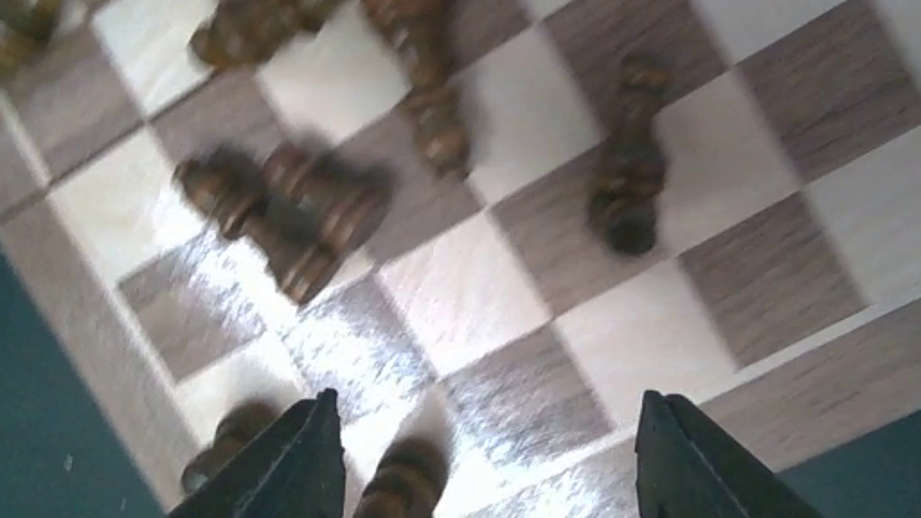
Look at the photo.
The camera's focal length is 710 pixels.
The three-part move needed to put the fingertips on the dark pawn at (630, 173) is 3 cm right, 1 cm up and 6 cm forward.
